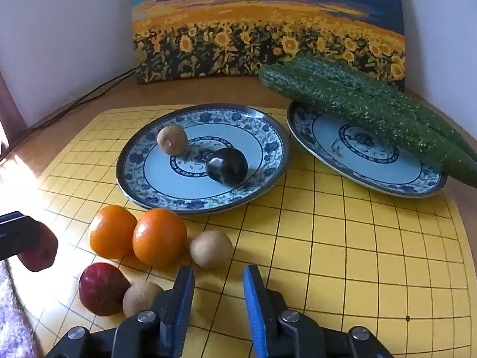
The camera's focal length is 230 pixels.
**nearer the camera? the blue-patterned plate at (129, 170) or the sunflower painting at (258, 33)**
The blue-patterned plate

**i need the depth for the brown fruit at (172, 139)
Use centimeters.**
Around 18.4 cm

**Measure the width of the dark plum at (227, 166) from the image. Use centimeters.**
Around 2.9 cm

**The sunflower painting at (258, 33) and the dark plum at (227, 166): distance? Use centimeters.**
Around 29.3 cm

